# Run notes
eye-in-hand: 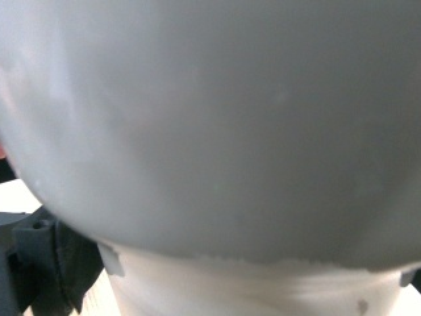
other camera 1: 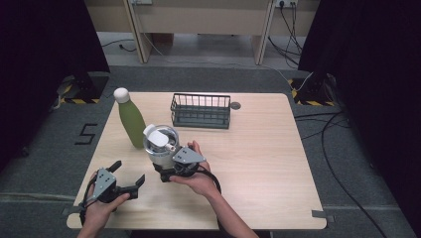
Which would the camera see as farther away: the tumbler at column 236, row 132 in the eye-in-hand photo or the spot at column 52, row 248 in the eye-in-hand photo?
spot at column 52, row 248 in the eye-in-hand photo
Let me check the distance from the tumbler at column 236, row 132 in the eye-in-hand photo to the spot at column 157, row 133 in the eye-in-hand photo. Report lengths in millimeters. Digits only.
13
